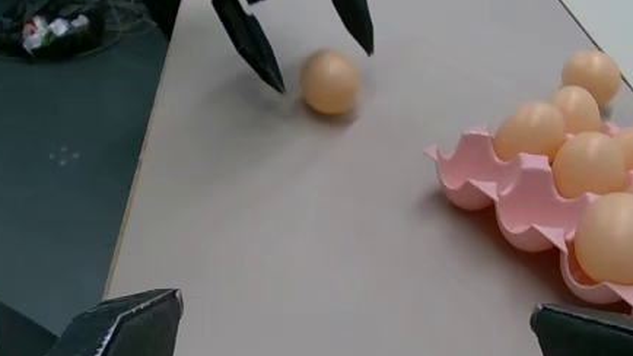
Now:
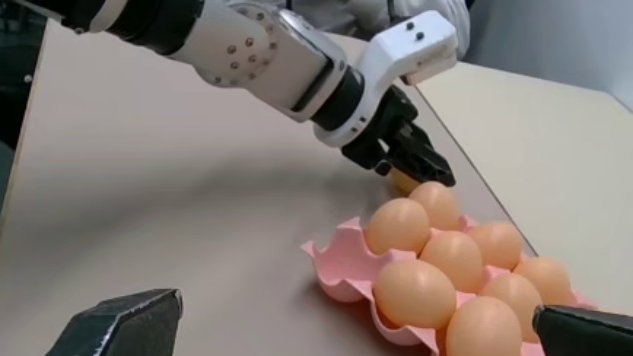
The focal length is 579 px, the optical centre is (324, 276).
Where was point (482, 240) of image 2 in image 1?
[626, 143]
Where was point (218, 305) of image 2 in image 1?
[339, 209]
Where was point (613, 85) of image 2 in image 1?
out of view
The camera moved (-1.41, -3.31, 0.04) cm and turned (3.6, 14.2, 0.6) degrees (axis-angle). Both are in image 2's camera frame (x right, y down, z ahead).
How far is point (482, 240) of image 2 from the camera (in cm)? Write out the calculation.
In image 1: (626, 143)
Lens distortion: small
Without the rotation = (626, 143) rotated by (-3.6, -14.2, -0.6) degrees = (458, 189)
Parallax in y = 189 − 240 = -51 px
Pixels from centre = 189 − 276 = -87 px
Depth = (focal length × move down − pixels from centre × move ahead) / parallax = (579 × (-3.31) − (-87) × 0.04) / (-51) = (-1916.49 − (-3.48)) / (-51) = -1913.01 / (-51) = 37.5 cm
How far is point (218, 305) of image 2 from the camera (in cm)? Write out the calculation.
In image 1: (339, 209)
Lens distortion: small
Without the rotation = (339, 209) rotated by (-3.6, -14.2, -0.6) degrees = (193, 245)
Parallax in y = 245 − 305 = -60 px
Pixels from centre = 245 − 276 = -31 px
Depth = (focal length × move down − pixels from centre × move ahead) / parallax = (579 × (-3.31) − (-31) × 0.04) / (-60) = (-1916.49 − (-1.24)) / (-60) = -1915.25 / (-60) = 31.9 cm
